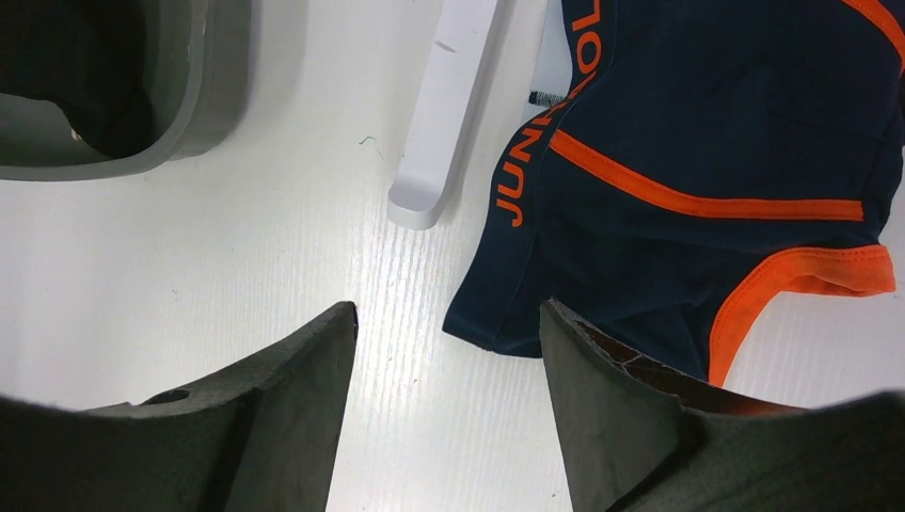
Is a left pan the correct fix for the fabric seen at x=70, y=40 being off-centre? yes
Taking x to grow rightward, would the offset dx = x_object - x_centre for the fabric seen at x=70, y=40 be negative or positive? negative
